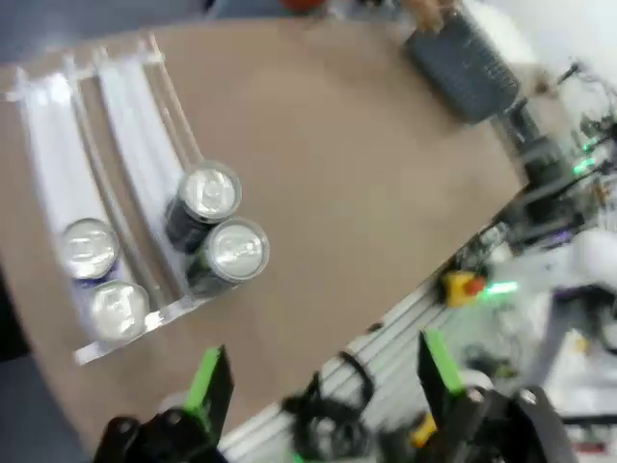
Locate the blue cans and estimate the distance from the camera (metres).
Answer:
(100,278), 0.237 metres

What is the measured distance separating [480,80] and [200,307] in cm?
78.9

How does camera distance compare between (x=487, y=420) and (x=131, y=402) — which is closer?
(x=487, y=420)

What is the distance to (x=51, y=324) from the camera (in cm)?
30.7

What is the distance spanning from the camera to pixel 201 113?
18.28 inches

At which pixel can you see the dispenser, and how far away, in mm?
(124, 106), 401 mm

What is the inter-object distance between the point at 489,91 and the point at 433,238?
1.411ft

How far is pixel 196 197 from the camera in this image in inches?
11.17

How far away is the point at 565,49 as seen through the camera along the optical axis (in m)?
2.908

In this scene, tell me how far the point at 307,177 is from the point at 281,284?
0.175 meters

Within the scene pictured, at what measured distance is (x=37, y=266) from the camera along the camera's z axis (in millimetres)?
310

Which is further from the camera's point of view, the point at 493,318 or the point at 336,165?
the point at 493,318

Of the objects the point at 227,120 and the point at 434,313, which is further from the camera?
the point at 434,313

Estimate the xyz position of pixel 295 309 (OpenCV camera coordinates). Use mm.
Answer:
(-27, 80, 465)

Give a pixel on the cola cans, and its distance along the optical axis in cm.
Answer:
[222, 225], 29.0 cm

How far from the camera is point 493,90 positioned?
0.718 metres

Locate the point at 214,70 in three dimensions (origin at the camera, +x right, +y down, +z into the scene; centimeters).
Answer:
(-16.2, -28.7, 49.5)

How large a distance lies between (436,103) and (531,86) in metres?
1.852

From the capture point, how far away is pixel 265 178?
49.2 centimetres

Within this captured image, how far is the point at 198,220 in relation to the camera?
0.284 metres
